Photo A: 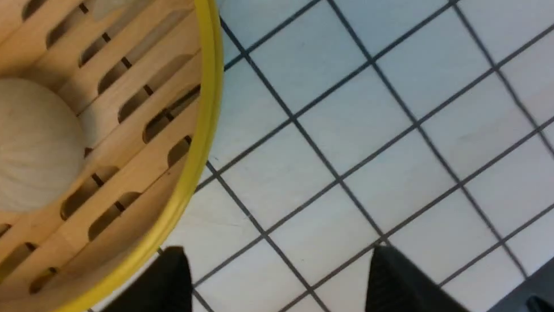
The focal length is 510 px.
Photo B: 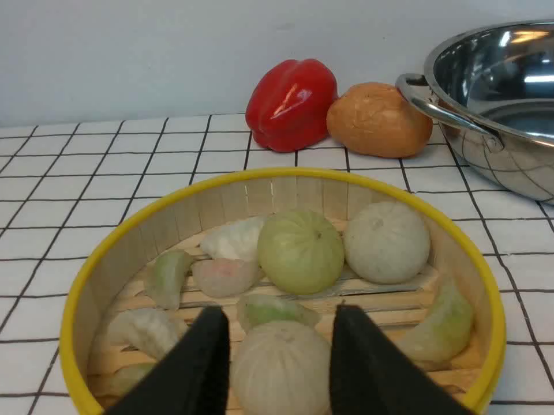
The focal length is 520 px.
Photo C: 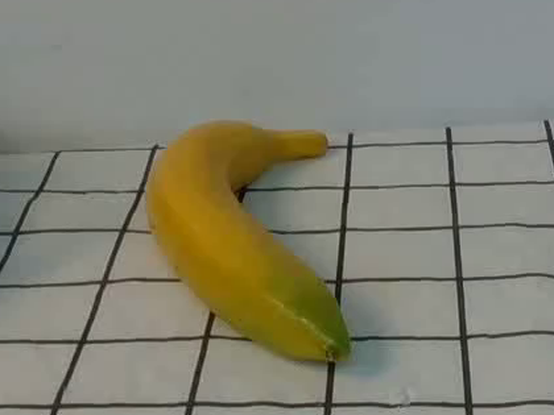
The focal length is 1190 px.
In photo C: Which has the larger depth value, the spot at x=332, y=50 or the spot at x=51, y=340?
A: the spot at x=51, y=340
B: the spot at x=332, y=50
B
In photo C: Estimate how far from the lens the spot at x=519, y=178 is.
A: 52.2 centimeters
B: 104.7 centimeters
A
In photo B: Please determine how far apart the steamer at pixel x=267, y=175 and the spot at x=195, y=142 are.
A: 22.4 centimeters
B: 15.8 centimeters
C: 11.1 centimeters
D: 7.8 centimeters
B
